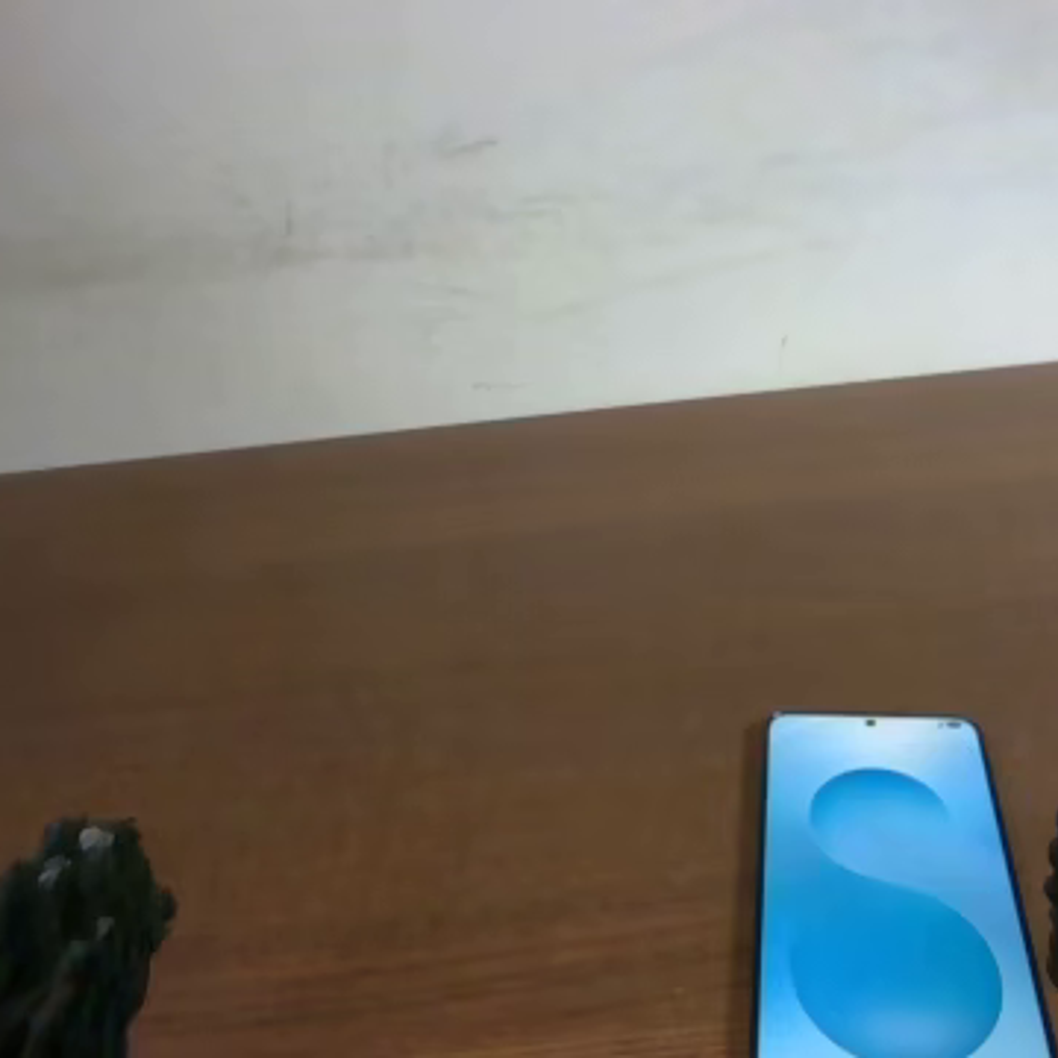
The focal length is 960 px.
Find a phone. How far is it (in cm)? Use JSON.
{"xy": [897, 980], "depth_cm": 25.6}
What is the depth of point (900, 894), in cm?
27.8
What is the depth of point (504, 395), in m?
0.616
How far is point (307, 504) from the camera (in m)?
0.550
